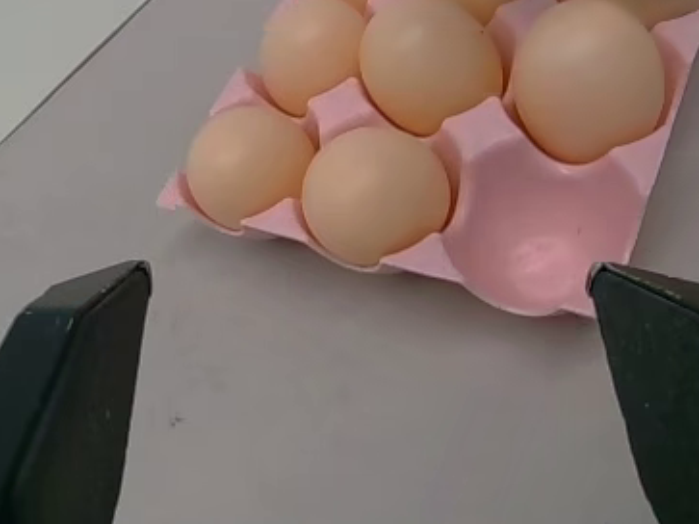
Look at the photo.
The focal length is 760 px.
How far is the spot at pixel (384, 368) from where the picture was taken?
Approximately 20.9 cm.
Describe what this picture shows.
A pink tray of light brown eggs with one empty cup in view sits on a plain grey surface, with the dark jaws of a gripper at either side.
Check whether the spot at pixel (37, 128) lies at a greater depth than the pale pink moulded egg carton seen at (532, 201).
Yes.
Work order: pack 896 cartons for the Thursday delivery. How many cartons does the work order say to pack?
The work order says to pack 896 cartons.
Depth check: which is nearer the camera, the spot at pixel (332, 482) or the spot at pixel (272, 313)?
The spot at pixel (332, 482).
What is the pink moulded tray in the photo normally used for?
Holding and protecting eggs
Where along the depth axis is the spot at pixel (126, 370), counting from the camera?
Approximately 9.2 cm.
